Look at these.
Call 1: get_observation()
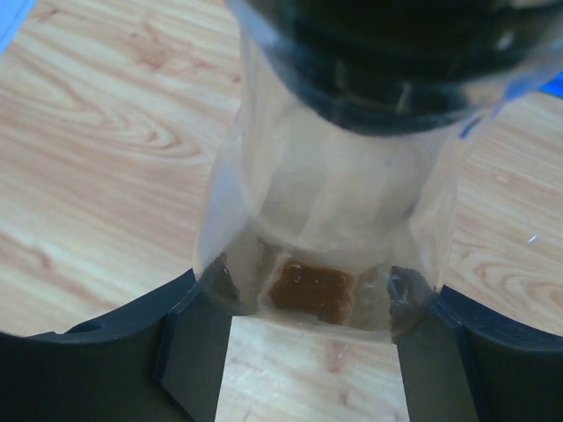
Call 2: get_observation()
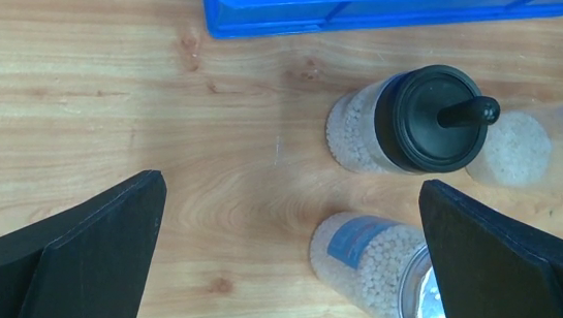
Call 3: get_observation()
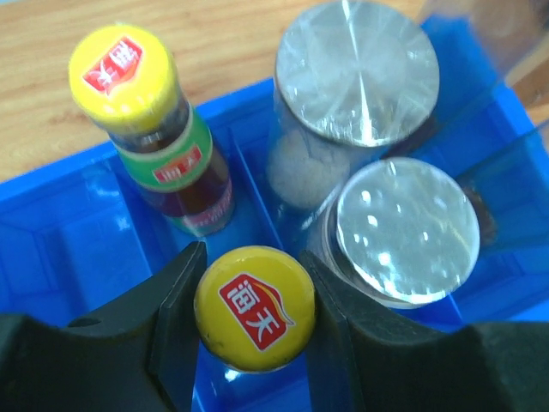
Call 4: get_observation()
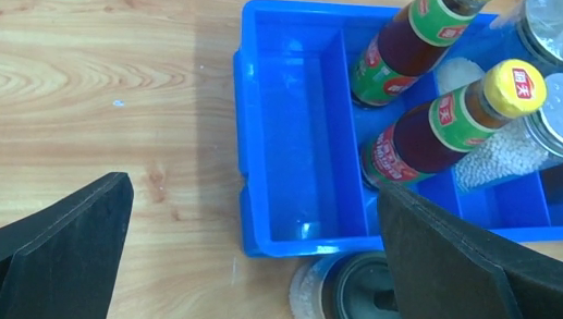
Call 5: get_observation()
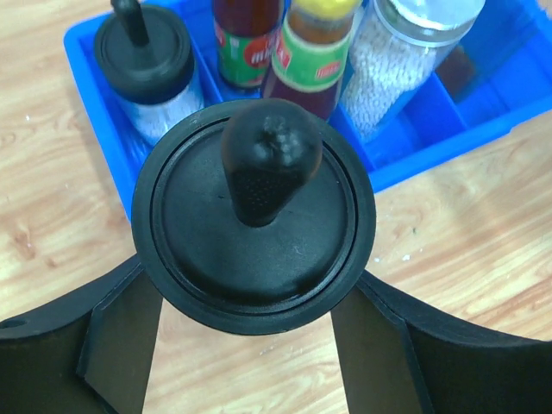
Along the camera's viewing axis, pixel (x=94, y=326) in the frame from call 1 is 8.0 centimeters out.
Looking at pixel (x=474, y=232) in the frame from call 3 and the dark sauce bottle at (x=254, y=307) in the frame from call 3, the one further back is pixel (x=474, y=232) in the frame from call 3.
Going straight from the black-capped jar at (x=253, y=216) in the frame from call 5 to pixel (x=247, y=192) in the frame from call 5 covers 1.3 centimeters.
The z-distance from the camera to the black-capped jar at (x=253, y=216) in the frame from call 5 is 7.6 centimeters.
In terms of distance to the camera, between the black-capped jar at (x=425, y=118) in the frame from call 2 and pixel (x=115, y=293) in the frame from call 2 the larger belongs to the black-capped jar at (x=425, y=118) in the frame from call 2.
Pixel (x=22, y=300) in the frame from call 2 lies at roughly 7.6 centimeters from the camera.
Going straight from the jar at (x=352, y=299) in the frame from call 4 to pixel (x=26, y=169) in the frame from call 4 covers 27.3 centimeters.
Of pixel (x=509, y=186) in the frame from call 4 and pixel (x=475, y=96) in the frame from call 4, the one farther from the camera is pixel (x=509, y=186) in the frame from call 4.
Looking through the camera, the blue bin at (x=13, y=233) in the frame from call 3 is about 23.8 centimeters away.
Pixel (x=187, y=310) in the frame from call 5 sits 8.6 centimeters from the camera.
